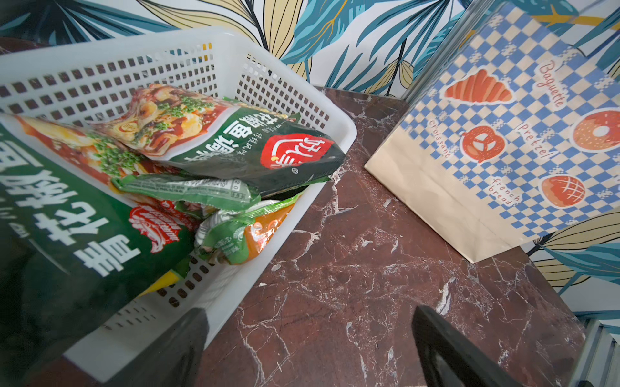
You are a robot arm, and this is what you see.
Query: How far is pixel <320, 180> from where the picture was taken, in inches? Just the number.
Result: 7.9
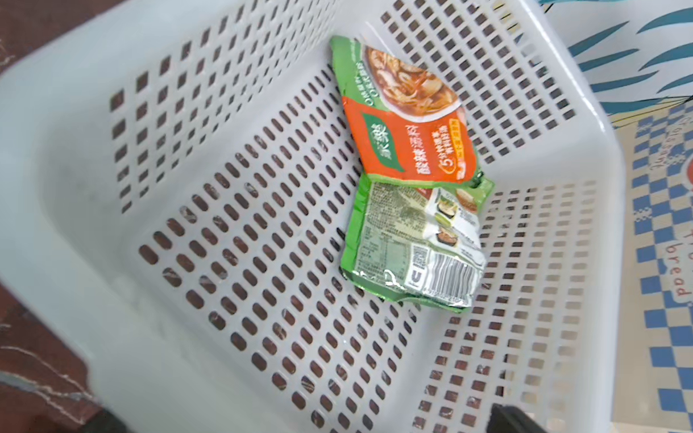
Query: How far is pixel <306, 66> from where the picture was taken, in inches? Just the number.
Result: 10.7
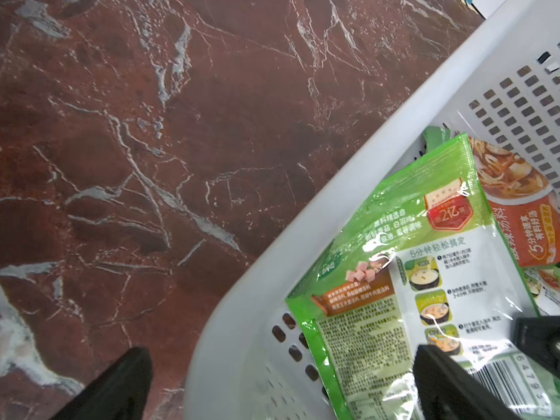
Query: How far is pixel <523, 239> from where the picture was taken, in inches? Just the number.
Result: 9.0
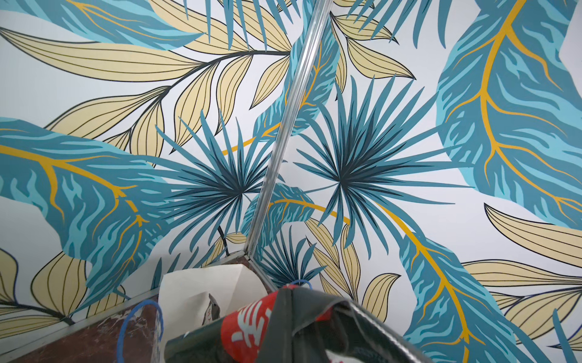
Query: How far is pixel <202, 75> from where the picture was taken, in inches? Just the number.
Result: 18.2
